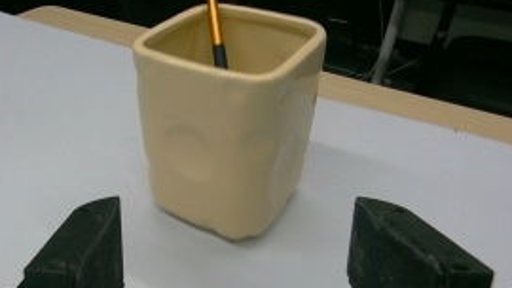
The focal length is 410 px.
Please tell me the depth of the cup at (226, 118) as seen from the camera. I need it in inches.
7.4 inches
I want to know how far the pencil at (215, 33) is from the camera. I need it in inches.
9.3 inches
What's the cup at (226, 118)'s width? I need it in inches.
3.8 inches
